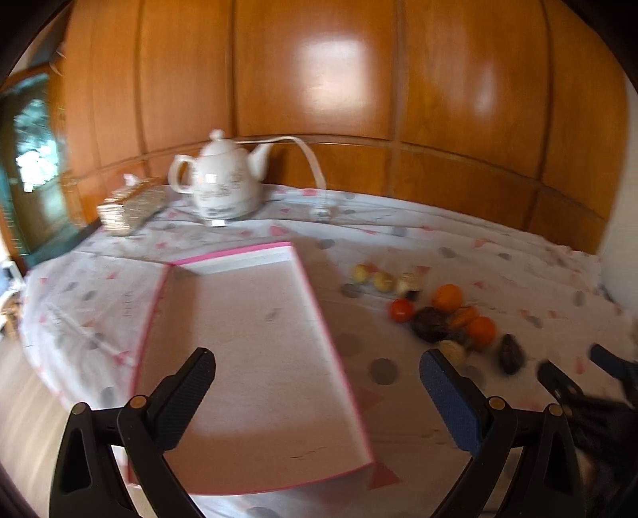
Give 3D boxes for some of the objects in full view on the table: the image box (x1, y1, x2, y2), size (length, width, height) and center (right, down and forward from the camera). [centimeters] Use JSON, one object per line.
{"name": "red tomato", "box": [388, 298, 414, 323], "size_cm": [2.6, 2.0, 1.8], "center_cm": [9.2, 6.0, 26.1]}

